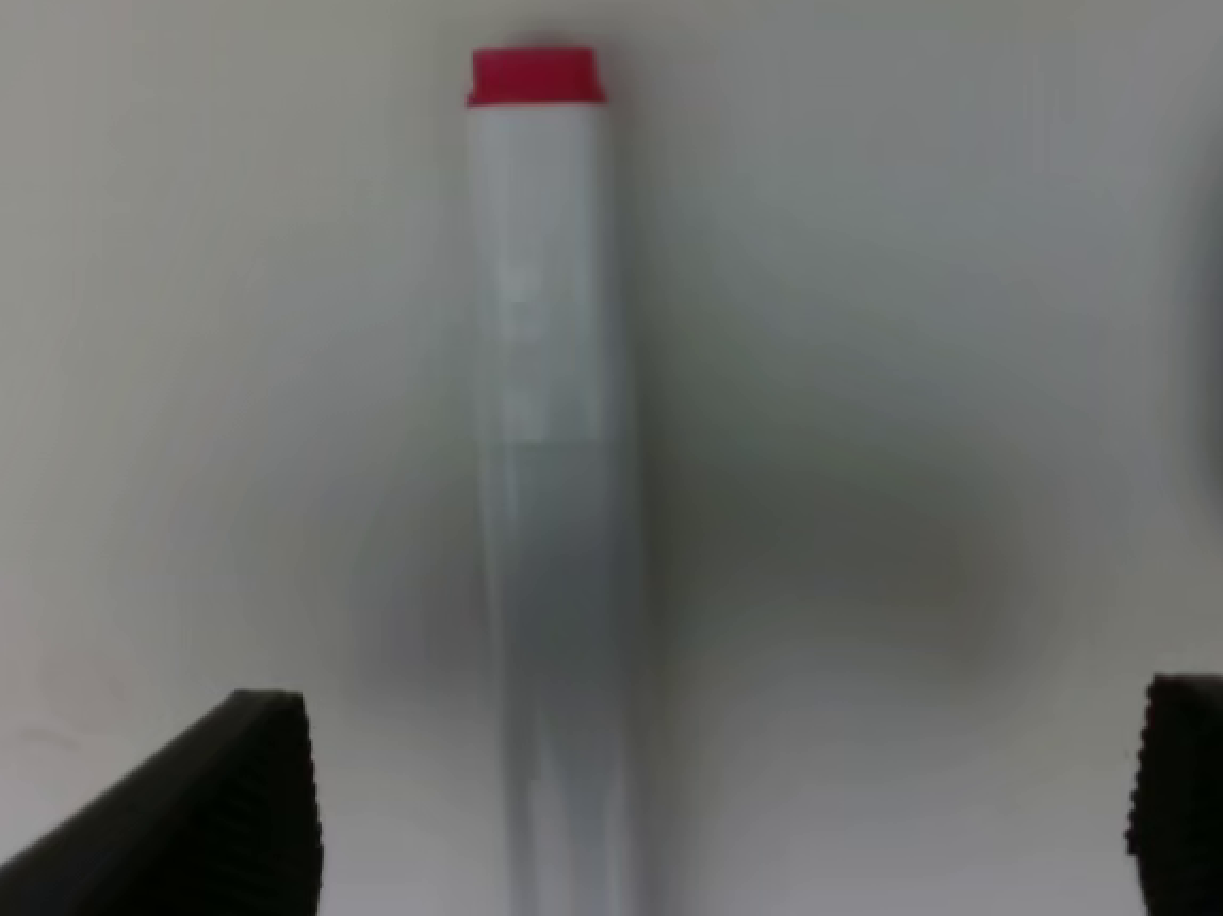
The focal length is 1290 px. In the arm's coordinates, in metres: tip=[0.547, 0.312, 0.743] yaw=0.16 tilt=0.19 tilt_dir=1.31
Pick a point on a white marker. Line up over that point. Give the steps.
White marker: pixel (561, 510)
Where the gripper would land: (705, 650)
Error right in the picture ≈ -0.015 m
Error up in the picture ≈ 0.020 m
Picture right, in the arm's axes = (cos(yaw), sin(yaw)) = (cos(0.16), sin(0.16)) = (0.987, 0.159)
Picture up, in the arm's axes = (-sin(yaw), cos(yaw)) = (-0.159, 0.987)
Move = error right × picture right + error up × picture up = -0.015 × (0.987, 0.159) + 0.020 × (-0.159, 0.987) = (-0.018, 0.017) m
Target = tip + move = (0.547, 0.312) + (-0.018, 0.017) = (0.529, 0.329) m
Length of the move = √((-0.018)² + 0.017²) = 0.025 m
Lined up before the move (within 0.02 m)? 0.025 ≥ 0.02, so no
